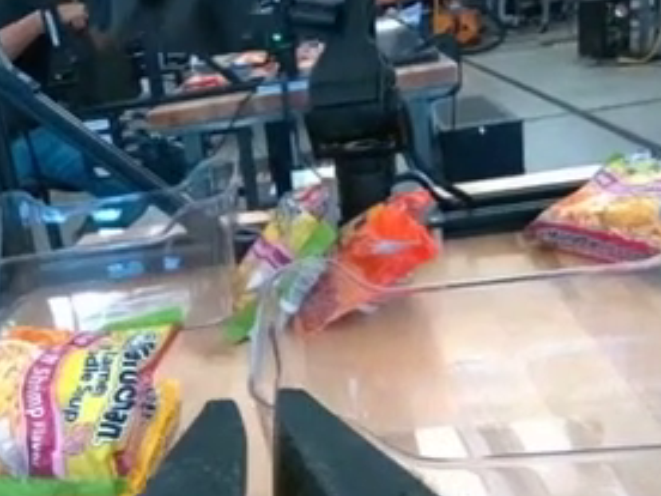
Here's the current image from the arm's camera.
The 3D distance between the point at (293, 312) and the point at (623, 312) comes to 223 millimetres.
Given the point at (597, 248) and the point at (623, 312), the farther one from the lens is the point at (597, 248).
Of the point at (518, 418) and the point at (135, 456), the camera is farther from the point at (518, 418).
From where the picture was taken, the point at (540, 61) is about 5917 millimetres away.
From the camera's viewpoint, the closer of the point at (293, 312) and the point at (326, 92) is the point at (293, 312).
